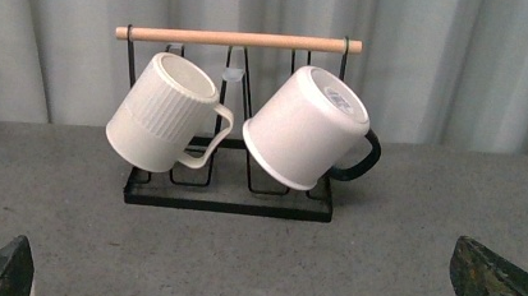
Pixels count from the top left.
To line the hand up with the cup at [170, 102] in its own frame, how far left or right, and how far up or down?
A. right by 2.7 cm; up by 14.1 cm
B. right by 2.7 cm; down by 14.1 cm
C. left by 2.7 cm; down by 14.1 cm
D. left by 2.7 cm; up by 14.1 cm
C
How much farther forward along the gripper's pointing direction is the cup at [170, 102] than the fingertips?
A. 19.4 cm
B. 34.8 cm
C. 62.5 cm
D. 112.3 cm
B
